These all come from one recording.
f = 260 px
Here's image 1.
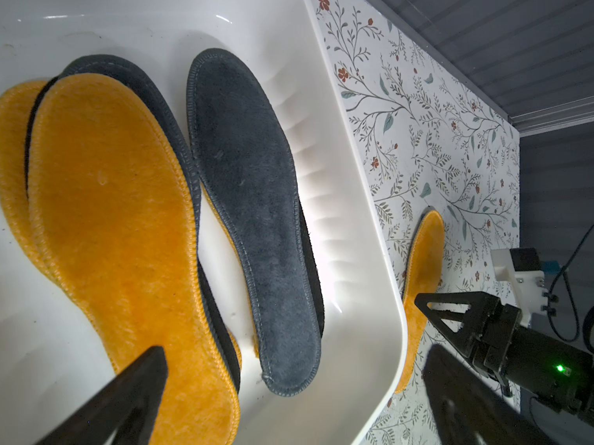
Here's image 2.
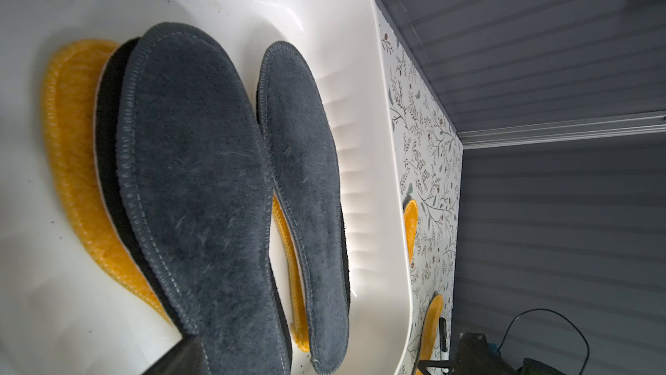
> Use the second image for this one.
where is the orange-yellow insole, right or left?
left
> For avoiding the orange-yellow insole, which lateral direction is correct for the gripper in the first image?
left
